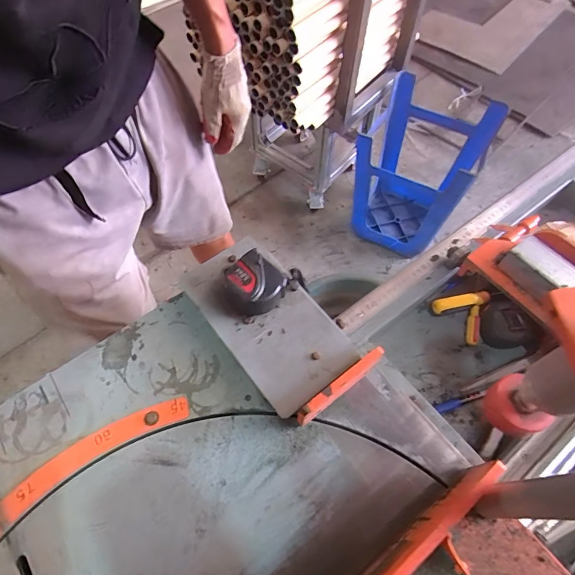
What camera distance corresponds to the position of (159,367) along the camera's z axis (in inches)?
17.41

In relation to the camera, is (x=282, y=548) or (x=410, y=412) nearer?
(x=282, y=548)

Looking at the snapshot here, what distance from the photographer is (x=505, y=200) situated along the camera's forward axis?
2.073ft

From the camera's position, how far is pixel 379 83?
1.191 metres

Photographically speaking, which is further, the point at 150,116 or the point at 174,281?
the point at 174,281

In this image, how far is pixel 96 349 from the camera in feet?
1.486

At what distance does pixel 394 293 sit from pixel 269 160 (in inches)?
40.04

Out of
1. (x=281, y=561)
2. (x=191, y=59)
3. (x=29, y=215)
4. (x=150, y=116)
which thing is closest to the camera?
(x=281, y=561)

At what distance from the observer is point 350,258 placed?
1.429 meters

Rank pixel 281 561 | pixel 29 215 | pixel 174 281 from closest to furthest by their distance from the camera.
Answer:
pixel 281 561
pixel 29 215
pixel 174 281

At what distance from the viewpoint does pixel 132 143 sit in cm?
55.5

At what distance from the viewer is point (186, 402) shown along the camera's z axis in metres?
0.424

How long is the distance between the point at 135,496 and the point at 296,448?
0.529 feet

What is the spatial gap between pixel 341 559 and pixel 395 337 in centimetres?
29.6

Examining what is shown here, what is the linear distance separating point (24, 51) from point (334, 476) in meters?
0.420

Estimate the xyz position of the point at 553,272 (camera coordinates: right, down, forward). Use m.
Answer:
(0.309, -0.018, 0.461)

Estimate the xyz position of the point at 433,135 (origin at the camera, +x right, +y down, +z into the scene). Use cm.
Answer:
(59.9, -62.2, 163.2)

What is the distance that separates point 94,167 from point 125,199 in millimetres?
70

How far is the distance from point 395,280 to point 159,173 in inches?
15.48

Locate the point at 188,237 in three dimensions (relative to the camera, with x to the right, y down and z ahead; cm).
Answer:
(-20.0, -10.1, 80.4)

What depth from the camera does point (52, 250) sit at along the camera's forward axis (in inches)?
21.08

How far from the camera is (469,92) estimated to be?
5.469ft

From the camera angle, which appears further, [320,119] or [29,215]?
[320,119]
